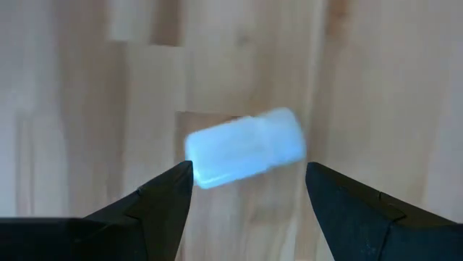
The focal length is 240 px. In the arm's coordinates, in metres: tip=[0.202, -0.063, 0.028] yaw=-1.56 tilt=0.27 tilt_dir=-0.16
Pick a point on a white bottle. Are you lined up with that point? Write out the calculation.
White bottle: pixel (235, 149)
Going straight down, the gripper lands at: (247, 159)
Gap right in the image ≈ -0.007 m
Gap up in the image ≈ 0.006 m
Image right, in the arm's axes = (cos(yaw), sin(yaw)) = (cos(-1.56), sin(-1.56)) = (0.011, -1.000)
Image up, in the arm's axes = (-sin(yaw), cos(yaw)) = (1.000, 0.011)
Move = gap right × image right + gap up × image up = -0.007 × (0.011, -1.000) + 0.006 × (1.000, 0.011) = (0.006, 0.007) m
Goal = tip + move = (0.202, -0.063) + (0.006, 0.007) = (0.208, -0.056) m
Length of the move = √(0.006² + 0.007²) = 0.009 m
Lined up (within 0.02 m)? 0.009 < 0.02, so yes
